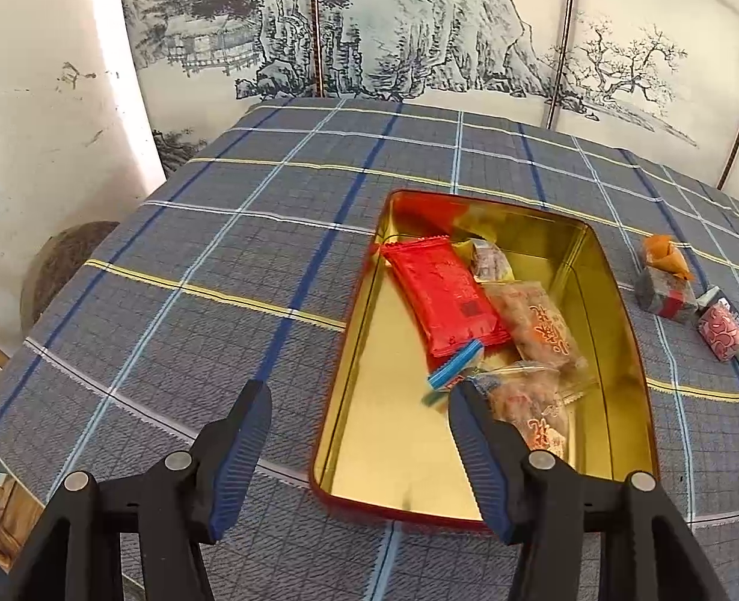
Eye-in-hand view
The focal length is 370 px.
- How far does the camera sit from the point at (270, 70)? Reply in plain English.
- Judging by eye, the point at (270, 70) is 67 cm from the camera.
- the depth at the point at (612, 260)? Reply in plain English.
- Seen from the camera, the point at (612, 260) lies at a depth of 32 cm.
- Tell me: the point at (251, 118) or the point at (474, 109), which is nearer the camera? Reply in plain English.
- Comparing the point at (251, 118) and the point at (474, 109), the smaller distance from the camera belongs to the point at (251, 118).
- Which lies at a shorter distance from the camera: the point at (479, 450) or the point at (226, 268)? Reply in plain English.
- Between the point at (479, 450) and the point at (226, 268), the lens is nearest to the point at (479, 450).
- Quick one: depth of the point at (300, 354)? Reply in plain English.
- The distance from the camera to the point at (300, 354) is 24 cm.
